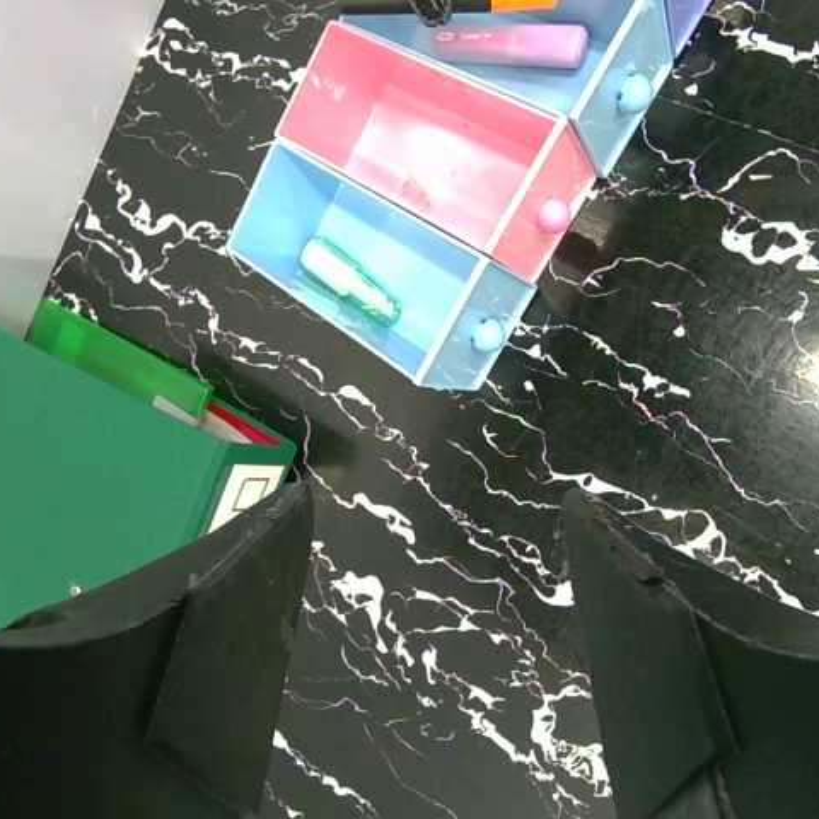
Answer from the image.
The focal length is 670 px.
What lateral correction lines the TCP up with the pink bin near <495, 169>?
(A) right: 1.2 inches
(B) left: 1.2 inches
A
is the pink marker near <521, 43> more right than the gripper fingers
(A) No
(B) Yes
B
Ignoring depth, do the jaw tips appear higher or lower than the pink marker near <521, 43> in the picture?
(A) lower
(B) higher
A
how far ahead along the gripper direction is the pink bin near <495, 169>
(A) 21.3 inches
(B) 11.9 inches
B
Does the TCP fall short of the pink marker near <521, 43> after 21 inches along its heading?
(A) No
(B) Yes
A
